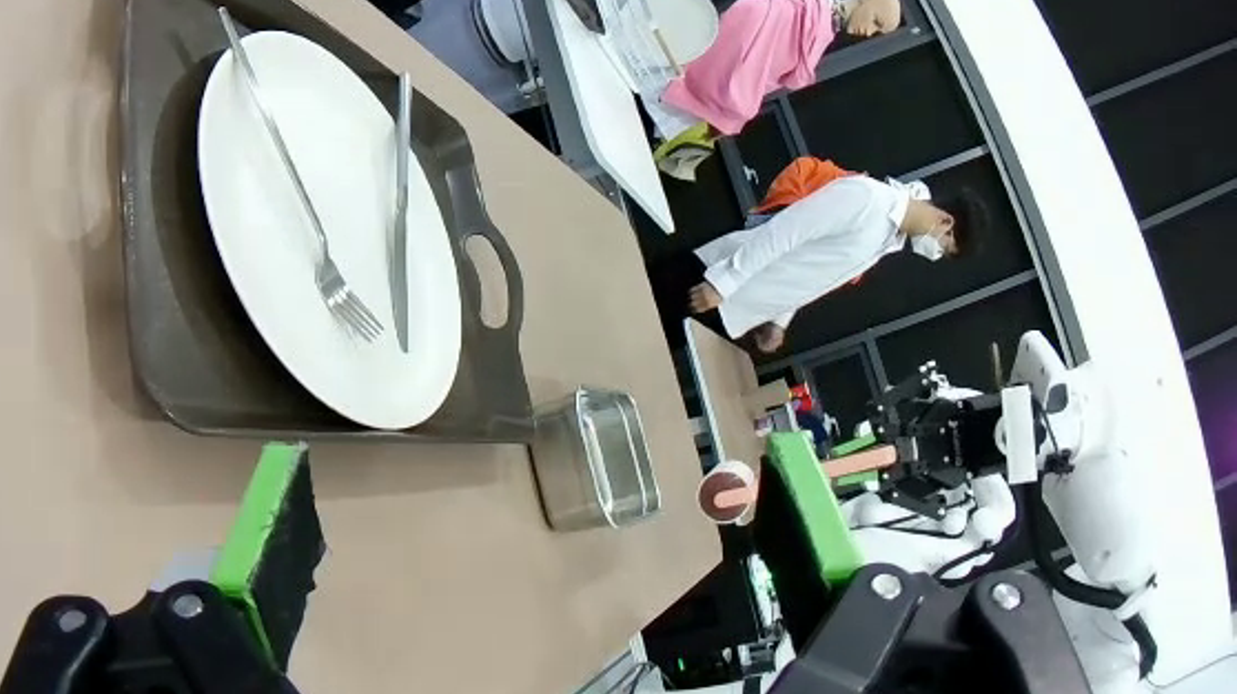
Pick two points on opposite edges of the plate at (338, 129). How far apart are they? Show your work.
Actual size ~ 24.5 cm
Opposite edges: (244, 45), (416, 422)
Apparent size = sqrt((416 - 244)**2 + (422 - 45)**2) = 414 px
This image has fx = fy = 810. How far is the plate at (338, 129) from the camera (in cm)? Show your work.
Depth = focal length * actual size / apparent size = 810 * 24.5 / 414 = 47.9 cm
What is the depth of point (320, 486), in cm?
40.1
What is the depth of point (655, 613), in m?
0.81
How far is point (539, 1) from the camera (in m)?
1.50
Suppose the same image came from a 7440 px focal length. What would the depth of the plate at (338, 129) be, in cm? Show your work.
Depth = focal length * actual size / apparent size = 7440 * 24.5 / 414 = 440.3 cm
